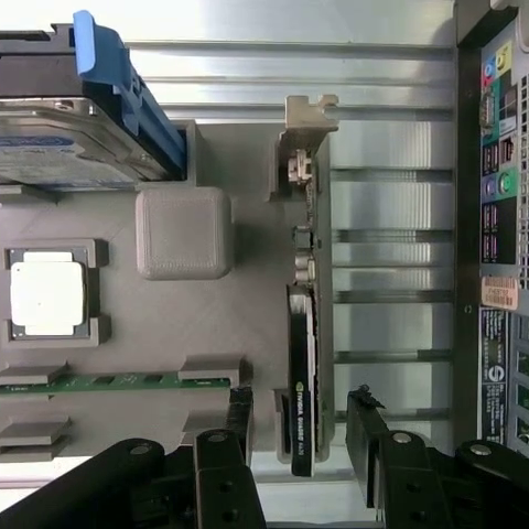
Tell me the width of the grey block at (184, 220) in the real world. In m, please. 0.030
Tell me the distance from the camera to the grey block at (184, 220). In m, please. 0.133
